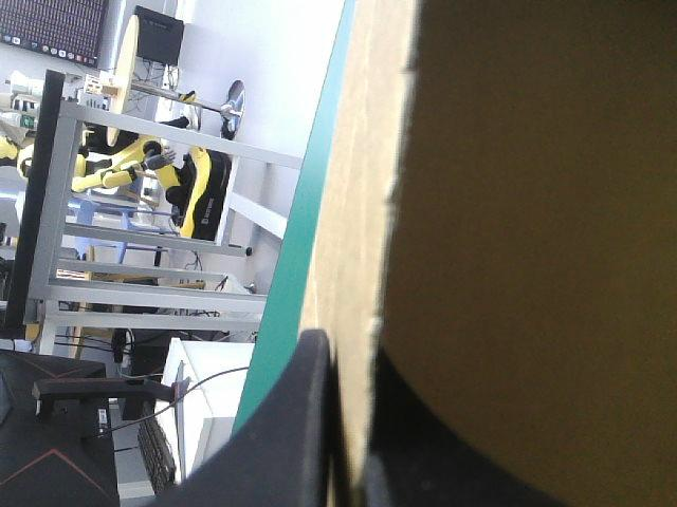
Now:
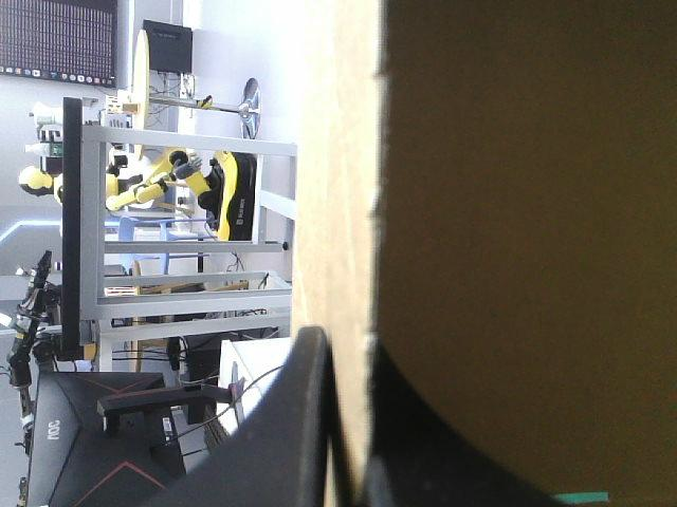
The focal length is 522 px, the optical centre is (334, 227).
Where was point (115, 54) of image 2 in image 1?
[102, 35]
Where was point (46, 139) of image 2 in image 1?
[18, 109]
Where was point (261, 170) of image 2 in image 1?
[235, 172]
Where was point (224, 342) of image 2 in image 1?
[174, 340]
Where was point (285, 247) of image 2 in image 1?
[248, 253]
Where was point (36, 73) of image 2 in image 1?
[16, 41]
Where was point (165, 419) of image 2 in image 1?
[101, 411]
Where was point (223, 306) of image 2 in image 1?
[176, 303]
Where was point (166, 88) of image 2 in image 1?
[149, 76]
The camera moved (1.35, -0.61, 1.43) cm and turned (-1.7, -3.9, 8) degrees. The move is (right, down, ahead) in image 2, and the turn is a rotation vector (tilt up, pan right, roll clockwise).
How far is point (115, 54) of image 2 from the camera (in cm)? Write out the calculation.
Match in image 1: (102, 35)
Lens distortion: small
With the camera's turn undone = (102, 35) rotated by (1.7, 3.9, -8) degrees = (116, 54)
Shift in x = 116 - 115 = 1 px, too small to triangulate
Estimated depth ~ 556.2 cm
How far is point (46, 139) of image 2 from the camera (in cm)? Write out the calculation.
Match in image 1: (18, 109)
Lens distortion: small
With the camera's turn undone = (18, 109) rotated by (1.7, 3.9, -8) degrees = (49, 139)
Shift in x = 49 - 46 = 3 px, too small to triangulate
Estimated depth ~ 241.6 cm
